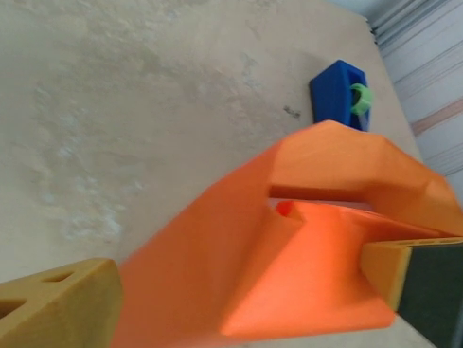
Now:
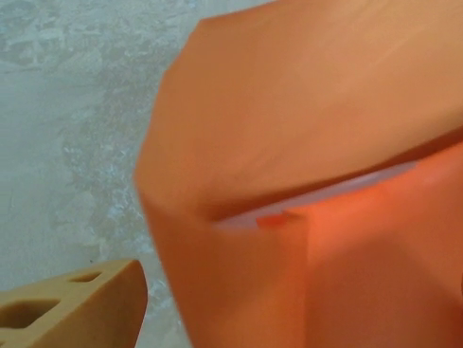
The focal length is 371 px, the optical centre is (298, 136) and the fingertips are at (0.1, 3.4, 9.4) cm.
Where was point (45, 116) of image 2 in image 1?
[26, 54]
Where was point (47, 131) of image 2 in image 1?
[25, 67]
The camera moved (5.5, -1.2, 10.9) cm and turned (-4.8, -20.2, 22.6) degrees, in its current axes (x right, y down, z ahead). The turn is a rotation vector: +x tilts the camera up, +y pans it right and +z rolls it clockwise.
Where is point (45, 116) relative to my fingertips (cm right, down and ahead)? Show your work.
In image 1: (26, 54)
Lens distortion: small
With the camera's turn undone = (26, 54) rotated by (4.8, 20.2, -22.6) degrees = (174, 109)
Disparity in x = 174 - 45 = 129 px
Pixels from centre = 174 - 298 = -124 px
Depth = (focal length * move right - pixels from centre * move ahead) / disparity = (371 * 5.5 - (-124) * 10.9) / 129 = (2040.5 - (-1351.6)) / 129 = 3392.1 / 129 = 26.3 cm
Right of the camera: about -18.2 cm
Down from the camera: about -1.4 cm
Offset = (right, down, depth) - fingertips = (-18.2, -1.4, 26.3) - (0.1, 3.4, 9.4) = (-18.3, -4.8, 16.9) cm
Would closing now pinch that exact spot? no
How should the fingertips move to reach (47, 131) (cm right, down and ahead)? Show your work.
In image 1: (25, 67)
Lens distortion: small
With the camera's turn undone = (25, 67) rotated by (4.8, 20.2, -22.6) degrees = (177, 120)
Disparity in x = 177 - 47 = 130 px
Pixels from centre = 177 - 298 = -121 px
Depth = (focal length * move right - pixels from centre * move ahead) / disparity = (371 * 5.5 - (-121) * 10.9) / 130 = (2040.5 - (-1318.9)) / 130 = 3359.4 / 130 = 25.8 cm
Right of the camera: about -17.7 cm
Down from the camera: about -0.3 cm
Offset = (right, down, depth) - fingertips = (-17.7, -0.3, 25.8) - (0.1, 3.4, 9.4) = (-17.8, -3.7, 16.4) cm
Would closing now pinch that exact spot? no
